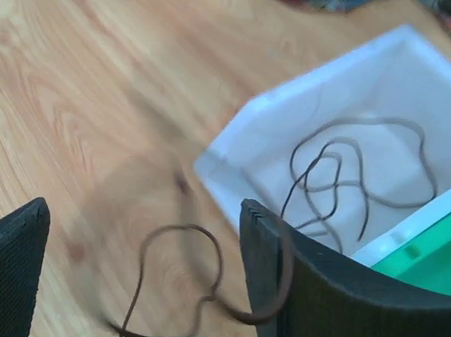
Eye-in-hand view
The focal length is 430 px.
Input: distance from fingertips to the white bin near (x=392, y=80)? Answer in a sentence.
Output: The Euclidean distance from the gripper fingertips to the white bin near (x=392, y=80) is 27 cm.
